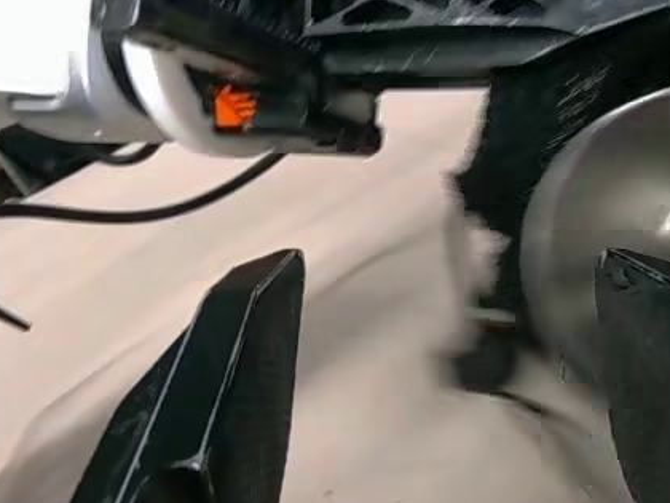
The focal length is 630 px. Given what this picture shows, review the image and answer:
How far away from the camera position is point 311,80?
5.19 inches

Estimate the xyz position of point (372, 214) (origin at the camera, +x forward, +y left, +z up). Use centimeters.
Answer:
(35.8, -2.2, 2.1)

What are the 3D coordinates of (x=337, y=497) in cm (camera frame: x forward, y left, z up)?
(21.4, -0.1, -8.1)

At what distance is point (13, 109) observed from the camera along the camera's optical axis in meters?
0.183

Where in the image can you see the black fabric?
[563, 126]

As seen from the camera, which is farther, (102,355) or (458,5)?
(102,355)

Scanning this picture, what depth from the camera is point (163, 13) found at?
0.110m

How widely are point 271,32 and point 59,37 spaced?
0.078 m

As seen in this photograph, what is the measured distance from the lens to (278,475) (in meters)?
0.081

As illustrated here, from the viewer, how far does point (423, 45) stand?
0.113 metres

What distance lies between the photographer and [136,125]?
0.602 feet

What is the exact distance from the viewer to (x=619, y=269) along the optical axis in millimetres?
89

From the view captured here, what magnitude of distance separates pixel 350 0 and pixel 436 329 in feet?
0.545

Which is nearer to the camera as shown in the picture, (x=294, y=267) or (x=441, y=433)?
(x=294, y=267)

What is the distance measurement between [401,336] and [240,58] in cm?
16.8

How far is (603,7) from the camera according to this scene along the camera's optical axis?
9.3 centimetres

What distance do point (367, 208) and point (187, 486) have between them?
1.019 ft
